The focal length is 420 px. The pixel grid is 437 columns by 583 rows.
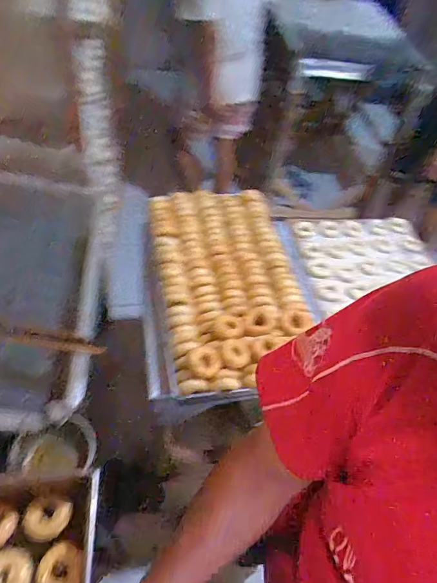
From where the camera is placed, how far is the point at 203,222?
120.0cm

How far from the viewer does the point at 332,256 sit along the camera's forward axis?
4.128 feet

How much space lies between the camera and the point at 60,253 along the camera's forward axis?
1.232 metres

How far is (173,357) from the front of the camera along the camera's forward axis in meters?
0.911

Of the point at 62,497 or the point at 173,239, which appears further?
the point at 173,239

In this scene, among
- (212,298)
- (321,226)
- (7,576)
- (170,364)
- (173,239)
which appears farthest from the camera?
(321,226)

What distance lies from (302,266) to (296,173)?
4.900 feet

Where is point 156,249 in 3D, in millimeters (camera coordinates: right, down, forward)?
(-161, -109, 1095)

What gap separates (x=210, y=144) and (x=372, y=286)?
1154 mm

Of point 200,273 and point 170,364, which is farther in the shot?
point 200,273

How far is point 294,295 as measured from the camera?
41.59 inches

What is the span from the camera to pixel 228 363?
88.7 cm

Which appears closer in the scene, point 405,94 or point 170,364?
point 170,364

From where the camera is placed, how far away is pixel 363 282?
3.960ft

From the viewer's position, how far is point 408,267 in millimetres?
1291

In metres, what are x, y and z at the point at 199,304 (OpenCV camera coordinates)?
(-0.046, 0.032, 1.011)

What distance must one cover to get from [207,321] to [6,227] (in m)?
0.657

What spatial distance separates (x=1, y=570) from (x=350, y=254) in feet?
3.638

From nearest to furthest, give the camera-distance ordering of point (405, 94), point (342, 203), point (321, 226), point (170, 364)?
point (170, 364), point (321, 226), point (405, 94), point (342, 203)

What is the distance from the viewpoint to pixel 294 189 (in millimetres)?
2576

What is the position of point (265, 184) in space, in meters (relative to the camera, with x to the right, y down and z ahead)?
(0.269, -0.618, 2.407)

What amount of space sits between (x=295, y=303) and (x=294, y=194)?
163.8 cm

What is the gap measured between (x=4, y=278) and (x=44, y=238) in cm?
16.1
